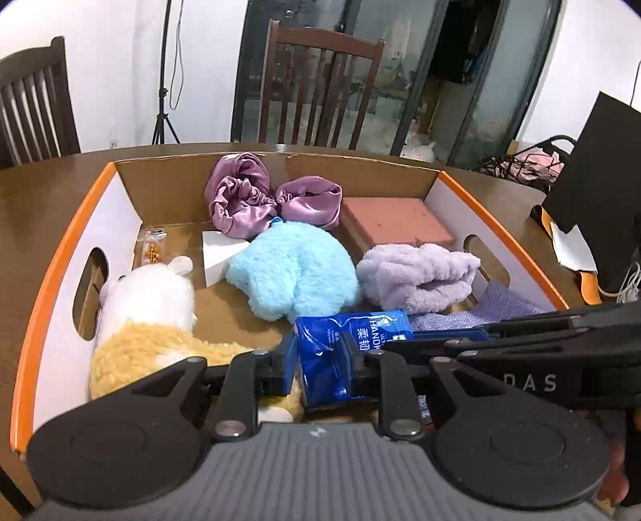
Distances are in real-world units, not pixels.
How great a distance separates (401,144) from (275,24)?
1.45 metres

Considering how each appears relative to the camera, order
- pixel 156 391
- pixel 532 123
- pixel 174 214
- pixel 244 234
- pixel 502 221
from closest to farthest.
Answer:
pixel 156 391 < pixel 244 234 < pixel 174 214 < pixel 502 221 < pixel 532 123

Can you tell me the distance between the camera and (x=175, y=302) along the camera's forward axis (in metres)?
0.14

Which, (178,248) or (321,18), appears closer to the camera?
(178,248)

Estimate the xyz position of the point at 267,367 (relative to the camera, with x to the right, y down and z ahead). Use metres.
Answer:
(-0.019, 0.036, 0.103)

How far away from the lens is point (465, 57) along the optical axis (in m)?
1.94

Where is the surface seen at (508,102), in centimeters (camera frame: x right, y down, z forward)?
(156.7, -137.1, 184.4)

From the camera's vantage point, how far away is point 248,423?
60mm

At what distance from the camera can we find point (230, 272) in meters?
0.20

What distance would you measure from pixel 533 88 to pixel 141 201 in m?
2.85

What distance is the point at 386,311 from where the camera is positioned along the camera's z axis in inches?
7.03

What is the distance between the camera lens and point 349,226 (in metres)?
0.26

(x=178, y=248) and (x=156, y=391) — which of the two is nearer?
(x=156, y=391)

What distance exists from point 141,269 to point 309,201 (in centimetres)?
14.4

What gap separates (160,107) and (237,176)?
1397 mm

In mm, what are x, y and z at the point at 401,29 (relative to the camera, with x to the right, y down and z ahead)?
(520, -1508, 1399)

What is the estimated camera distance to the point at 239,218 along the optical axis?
0.21 m

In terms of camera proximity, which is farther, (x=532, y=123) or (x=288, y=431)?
(x=532, y=123)

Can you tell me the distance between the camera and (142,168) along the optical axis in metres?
0.21

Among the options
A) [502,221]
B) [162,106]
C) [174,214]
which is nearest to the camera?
[174,214]

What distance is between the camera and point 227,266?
21.3 centimetres

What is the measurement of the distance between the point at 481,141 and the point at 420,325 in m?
2.57

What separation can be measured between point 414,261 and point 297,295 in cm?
8.0
